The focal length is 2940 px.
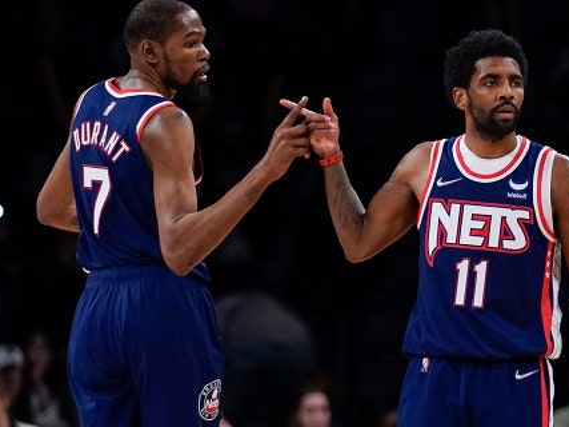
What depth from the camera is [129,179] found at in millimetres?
10490

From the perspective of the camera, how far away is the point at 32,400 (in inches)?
870

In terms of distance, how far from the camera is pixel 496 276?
11.1 metres

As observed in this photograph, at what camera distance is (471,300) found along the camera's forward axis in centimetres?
1113

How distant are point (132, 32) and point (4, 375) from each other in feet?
37.0

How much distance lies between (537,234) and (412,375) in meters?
0.73

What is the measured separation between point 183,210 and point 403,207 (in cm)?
178

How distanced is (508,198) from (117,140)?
1.62m

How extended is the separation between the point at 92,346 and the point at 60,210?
149 cm

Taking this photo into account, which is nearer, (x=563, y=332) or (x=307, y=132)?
(x=307, y=132)

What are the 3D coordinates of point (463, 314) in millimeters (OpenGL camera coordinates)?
(677, -382, -11127)

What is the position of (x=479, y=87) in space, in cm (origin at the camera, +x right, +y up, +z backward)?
(76, 49, -1150)

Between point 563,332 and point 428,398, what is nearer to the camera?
point 428,398

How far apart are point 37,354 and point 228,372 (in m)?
5.80

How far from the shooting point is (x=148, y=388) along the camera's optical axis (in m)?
10.3

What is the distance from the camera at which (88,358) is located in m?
10.6

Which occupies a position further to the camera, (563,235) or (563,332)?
(563,332)

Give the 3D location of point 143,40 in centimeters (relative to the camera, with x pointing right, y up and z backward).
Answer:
(-53, 65, -1098)

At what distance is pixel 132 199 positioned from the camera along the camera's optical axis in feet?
34.5

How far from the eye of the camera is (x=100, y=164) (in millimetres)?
10639

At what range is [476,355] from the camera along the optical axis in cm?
1102
